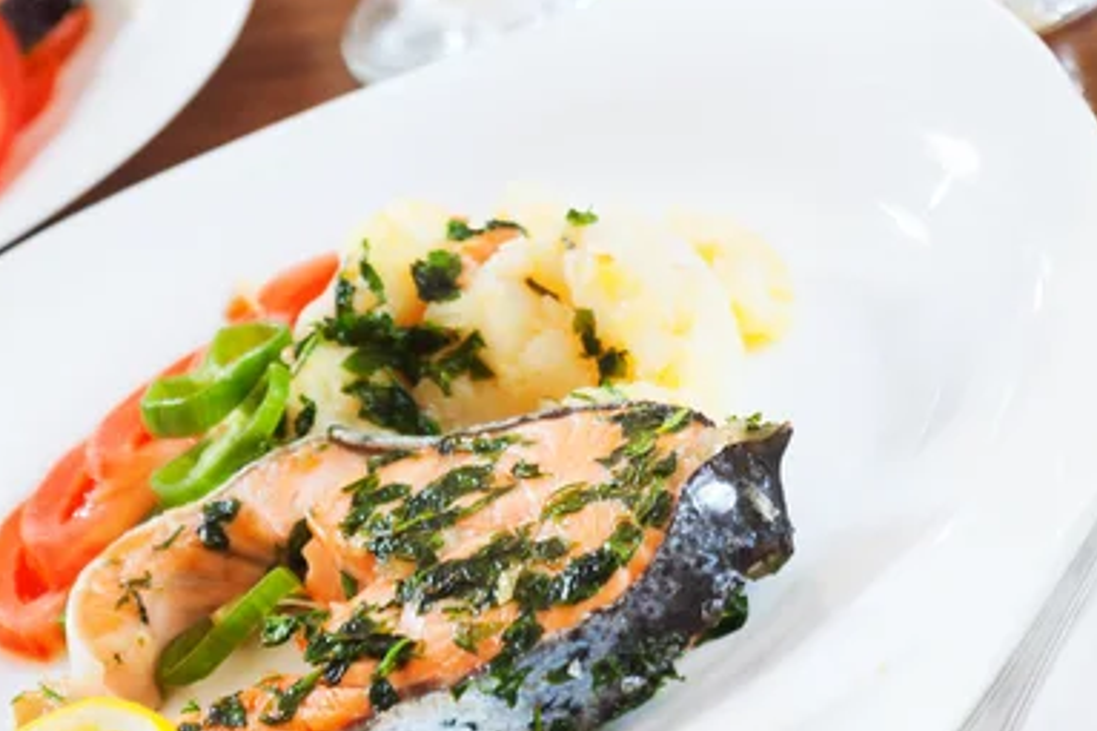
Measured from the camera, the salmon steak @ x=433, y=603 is 0.51 meters away.
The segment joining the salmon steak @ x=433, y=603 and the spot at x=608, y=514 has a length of 0.03 meters.
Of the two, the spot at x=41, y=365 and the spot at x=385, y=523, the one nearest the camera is the spot at x=385, y=523.
